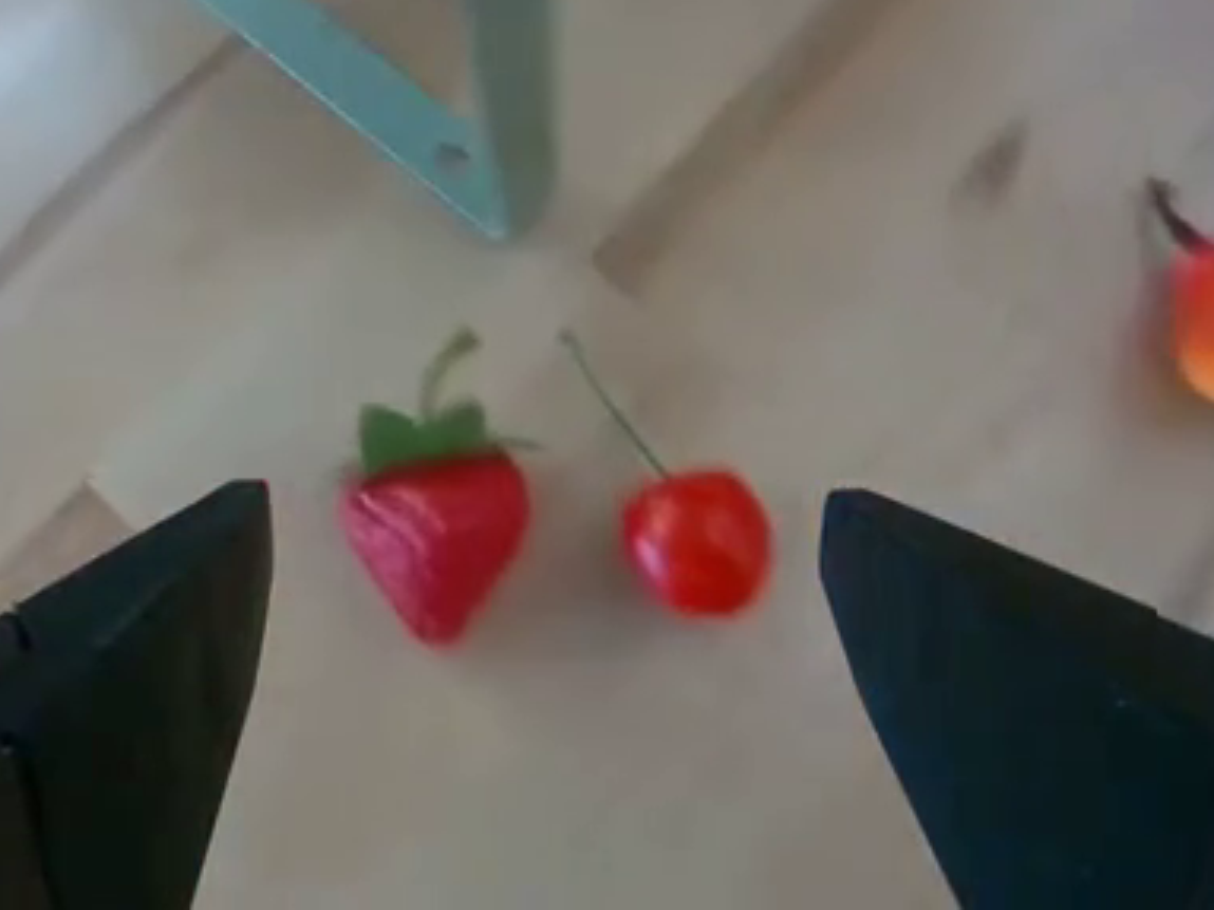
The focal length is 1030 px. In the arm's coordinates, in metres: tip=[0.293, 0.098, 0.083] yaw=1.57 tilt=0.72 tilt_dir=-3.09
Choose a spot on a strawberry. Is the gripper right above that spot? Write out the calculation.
Strawberry: pixel (435, 499)
Spot straight below the gripper: (536, 615)
Gap right in the image ≈ -0.016 m
Gap up in the image ≈ 0.014 m
Image right, in the arm's axes = (cos(yaw), sin(yaw)) = (cos(1.57), sin(1.57)) = (0.001, 1.000)
Image up, in the arm's axes = (-sin(yaw), cos(yaw)) = (-1.000, 0.001)
Move = gap right · image right + gap up · image up = -0.016 · (0.001, 1.000) + 0.014 · (-1.000, 0.001) = (-0.014, -0.016) m
New position = tip + move = (0.293, 0.098) + (-0.014, -0.016) = (0.279, 0.082) m
Distance to move = √((-0.014)² + (-0.016)²) = 0.021 m
Lined up (within 0.02 m)? 0.021 ≥ 0.02, so no
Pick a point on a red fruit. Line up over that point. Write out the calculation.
Red fruit: pixel (695, 527)
Spot straight below the gripper: (536, 615)
Gap right in the image ≈ 0.025 m
Gap up in the image ≈ 0.011 m
Image right, in the arm's axes = (cos(yaw), sin(yaw)) = (cos(1.57), sin(1.57)) = (0.001, 1.000)
Image up, in the arm's axes = (-sin(yaw), cos(yaw)) = (-1.000, 0.001)
Move = gap right · image right + gap up · image up = 0.025 · (0.001, 1.000) + 0.011 · (-1.000, 0.001) = (-0.011, 0.025) m
New position = tip + move = (0.293, 0.098) + (-0.011, 0.025) = (0.282, 0.123) m
Distance to move = √((-0.011)² + 0.025²) = 0.027 m
Lined up to begin with (within 0.02 m)? 0.027 ≥ 0.02, so no
